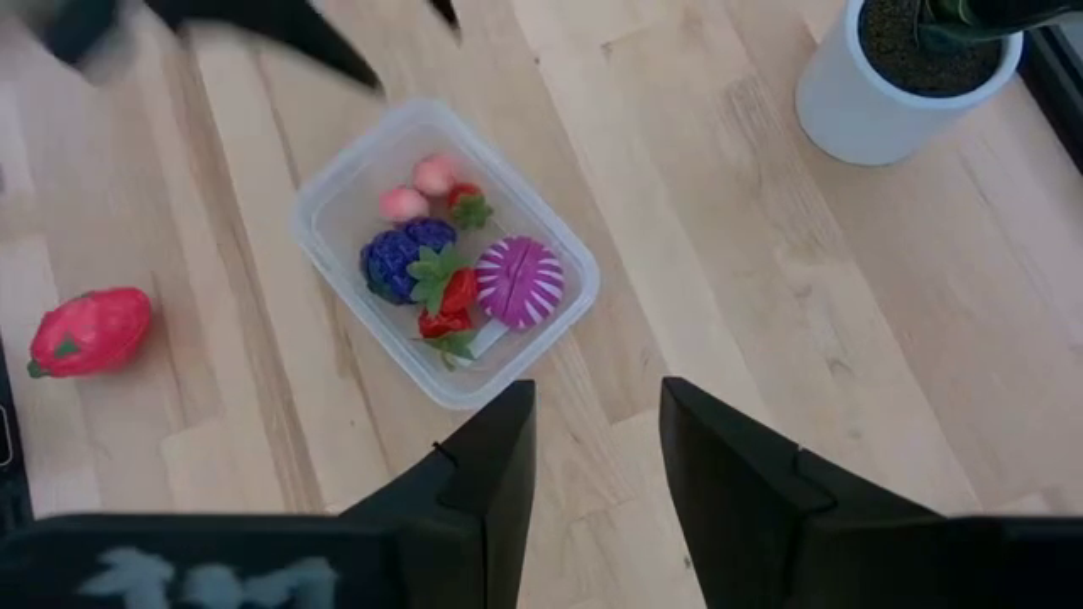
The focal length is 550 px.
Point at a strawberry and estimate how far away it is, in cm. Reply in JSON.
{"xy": [467, 205], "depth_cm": 35.6}
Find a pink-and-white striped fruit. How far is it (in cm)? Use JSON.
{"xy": [520, 273], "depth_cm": 31.7}
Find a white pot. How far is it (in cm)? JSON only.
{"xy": [870, 120], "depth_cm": 31.9}
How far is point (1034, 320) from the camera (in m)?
0.340
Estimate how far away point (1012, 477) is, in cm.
32.3
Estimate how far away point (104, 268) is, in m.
0.382
